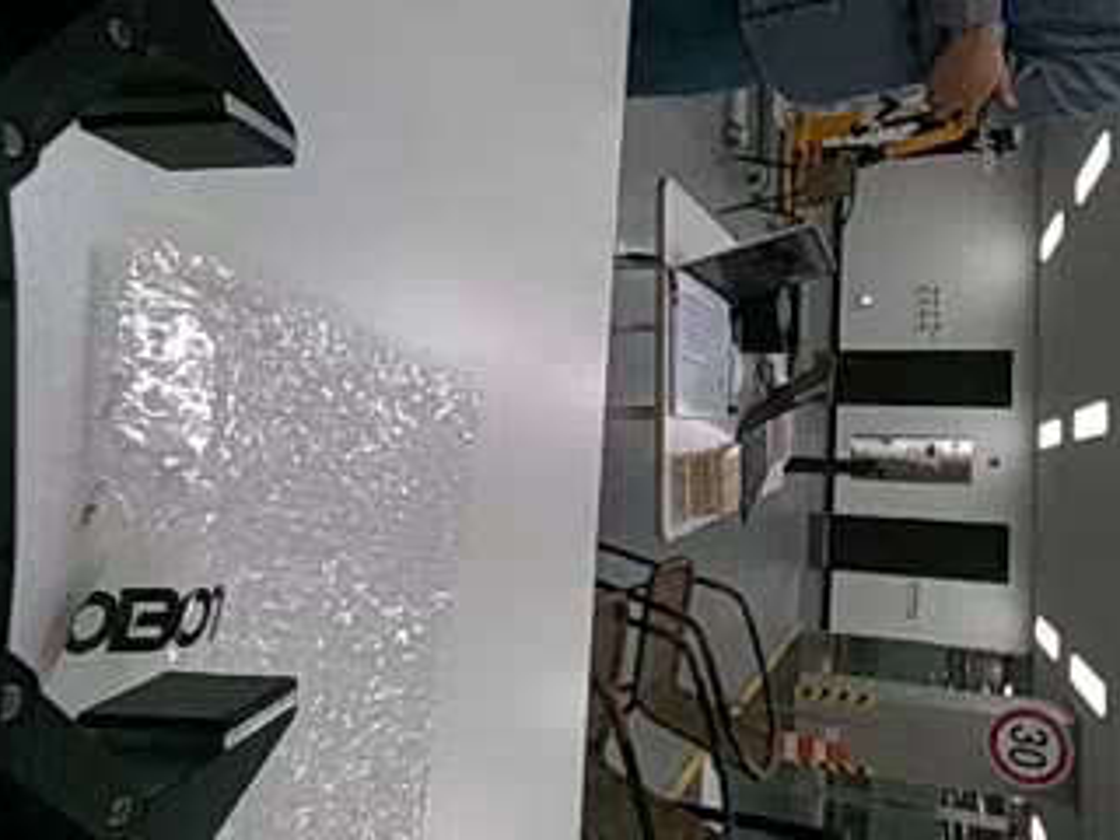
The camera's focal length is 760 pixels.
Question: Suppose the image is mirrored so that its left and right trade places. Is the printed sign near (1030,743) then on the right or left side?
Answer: left

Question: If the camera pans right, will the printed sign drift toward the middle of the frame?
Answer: yes

